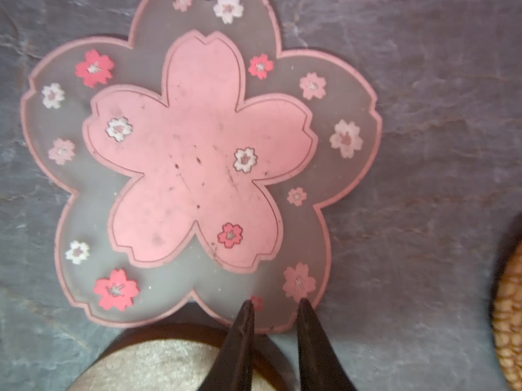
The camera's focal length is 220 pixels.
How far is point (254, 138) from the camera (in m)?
0.10
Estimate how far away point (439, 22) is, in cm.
10.1
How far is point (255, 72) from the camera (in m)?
0.10
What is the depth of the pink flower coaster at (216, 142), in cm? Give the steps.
Real span ≈ 14.8 cm
Opposite edges: (39, 165), (370, 165)
Span in the image = 370 − 39 = 331 px
Depth = focal length × real span / span in the image = 220 × 14.8 / 331 = 9.8 cm
